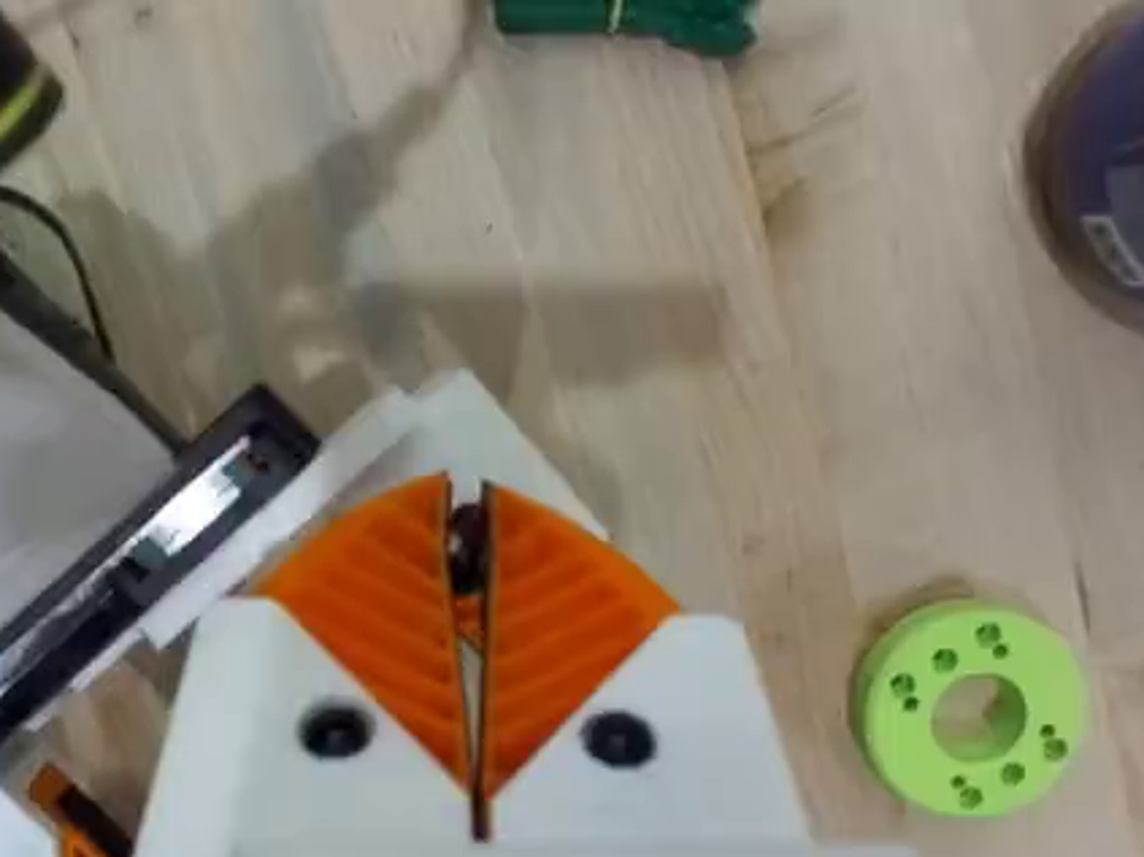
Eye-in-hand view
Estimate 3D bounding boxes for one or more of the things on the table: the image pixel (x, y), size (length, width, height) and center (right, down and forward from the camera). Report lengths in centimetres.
1. green plastic ring: [1031, 728]; [8.8, 8.7, 2.1]; [15.2, 11.0, 40.9] cm

